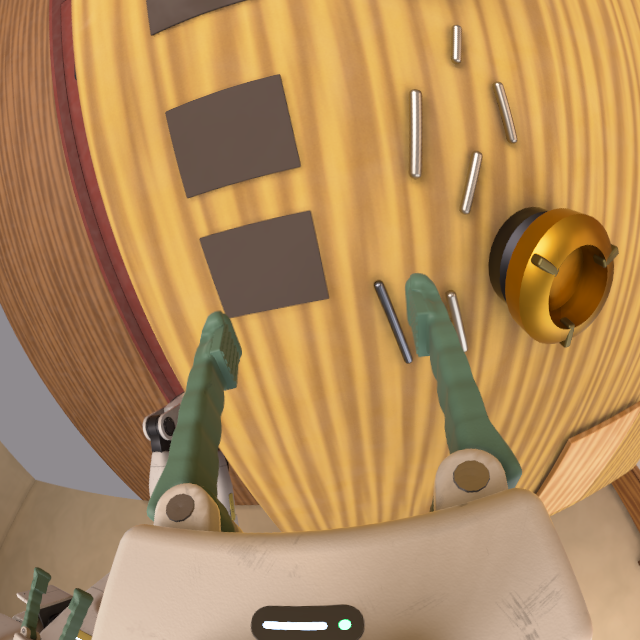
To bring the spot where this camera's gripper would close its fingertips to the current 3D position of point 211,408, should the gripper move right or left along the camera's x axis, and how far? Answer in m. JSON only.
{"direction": "left", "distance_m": 0.045}

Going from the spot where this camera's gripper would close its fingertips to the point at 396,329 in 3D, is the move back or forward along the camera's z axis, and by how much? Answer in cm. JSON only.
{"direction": "forward", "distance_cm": 13.7}

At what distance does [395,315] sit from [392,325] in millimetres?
11

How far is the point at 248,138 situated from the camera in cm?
22.9

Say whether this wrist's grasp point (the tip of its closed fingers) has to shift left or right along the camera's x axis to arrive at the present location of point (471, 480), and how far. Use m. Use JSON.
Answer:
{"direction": "right", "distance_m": 0.036}

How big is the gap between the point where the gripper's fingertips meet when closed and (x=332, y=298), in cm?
13.3

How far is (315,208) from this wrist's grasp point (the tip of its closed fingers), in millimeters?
132

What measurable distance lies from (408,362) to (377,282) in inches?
4.13

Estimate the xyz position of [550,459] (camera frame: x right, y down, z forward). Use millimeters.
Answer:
(514, 311, 499)

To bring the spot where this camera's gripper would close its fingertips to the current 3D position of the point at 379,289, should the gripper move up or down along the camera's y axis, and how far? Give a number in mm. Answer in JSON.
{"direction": "up", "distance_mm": 28}

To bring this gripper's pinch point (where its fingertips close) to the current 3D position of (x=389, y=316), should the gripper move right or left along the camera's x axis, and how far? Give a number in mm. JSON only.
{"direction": "right", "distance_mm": 71}

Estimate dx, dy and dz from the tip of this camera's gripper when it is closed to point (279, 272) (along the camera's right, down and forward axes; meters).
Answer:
(-0.038, -0.044, 0.113)

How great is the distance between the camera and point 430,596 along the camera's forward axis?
33 mm

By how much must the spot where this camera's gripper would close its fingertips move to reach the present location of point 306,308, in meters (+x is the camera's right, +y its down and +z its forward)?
(-0.013, -0.010, 0.135)

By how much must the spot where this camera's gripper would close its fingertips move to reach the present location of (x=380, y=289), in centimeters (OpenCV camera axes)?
(5.9, -2.8, 11.5)

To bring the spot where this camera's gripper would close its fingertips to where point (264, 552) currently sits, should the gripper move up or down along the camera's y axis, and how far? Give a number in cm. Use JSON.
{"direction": "down", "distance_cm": 4.6}

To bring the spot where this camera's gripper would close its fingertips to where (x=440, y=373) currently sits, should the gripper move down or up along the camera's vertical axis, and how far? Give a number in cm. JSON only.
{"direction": "down", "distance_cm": 2.1}

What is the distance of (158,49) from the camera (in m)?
0.178

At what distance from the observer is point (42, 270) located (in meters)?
1.124
